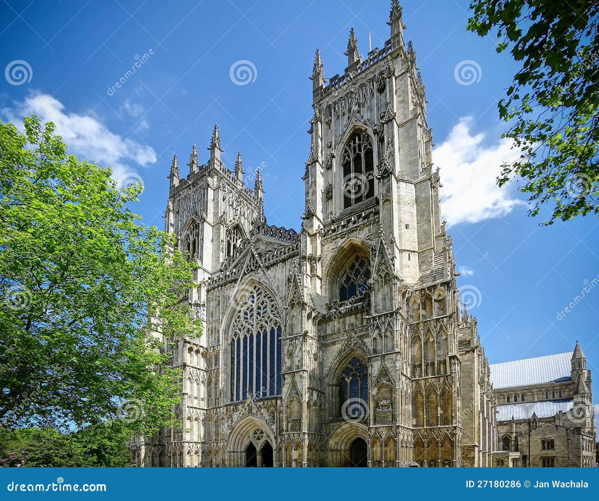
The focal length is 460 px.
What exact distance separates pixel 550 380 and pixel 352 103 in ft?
161

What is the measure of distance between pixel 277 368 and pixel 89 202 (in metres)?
16.6

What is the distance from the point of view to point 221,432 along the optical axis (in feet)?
90.8

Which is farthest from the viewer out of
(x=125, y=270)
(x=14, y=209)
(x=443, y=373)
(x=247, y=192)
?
(x=247, y=192)

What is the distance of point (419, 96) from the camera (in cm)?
3111

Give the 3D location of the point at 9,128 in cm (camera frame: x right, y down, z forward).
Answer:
(-783, -329, 1242)

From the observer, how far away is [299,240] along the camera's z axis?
27.4m

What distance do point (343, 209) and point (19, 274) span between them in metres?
19.2

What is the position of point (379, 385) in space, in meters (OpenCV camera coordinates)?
(3.54, 5.92, 20.27)

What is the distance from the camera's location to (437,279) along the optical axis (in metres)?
21.7

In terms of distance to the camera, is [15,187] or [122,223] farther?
[122,223]

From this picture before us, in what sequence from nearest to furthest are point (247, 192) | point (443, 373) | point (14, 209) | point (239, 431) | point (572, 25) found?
point (572, 25) → point (14, 209) → point (443, 373) → point (239, 431) → point (247, 192)

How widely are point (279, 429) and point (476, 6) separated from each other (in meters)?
22.1

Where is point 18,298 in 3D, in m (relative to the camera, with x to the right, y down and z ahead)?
(-7.03, 1.19, 11.52)

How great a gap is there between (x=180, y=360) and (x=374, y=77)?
857 inches

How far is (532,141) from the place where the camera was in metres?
8.70

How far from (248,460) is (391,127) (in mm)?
21000

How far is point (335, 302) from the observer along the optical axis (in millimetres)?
24828

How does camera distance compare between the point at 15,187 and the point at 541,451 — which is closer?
the point at 15,187

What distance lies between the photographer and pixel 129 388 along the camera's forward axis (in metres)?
14.0

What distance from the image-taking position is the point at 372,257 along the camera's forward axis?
22922 millimetres

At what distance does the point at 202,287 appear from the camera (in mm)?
32438

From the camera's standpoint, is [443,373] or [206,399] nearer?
[443,373]
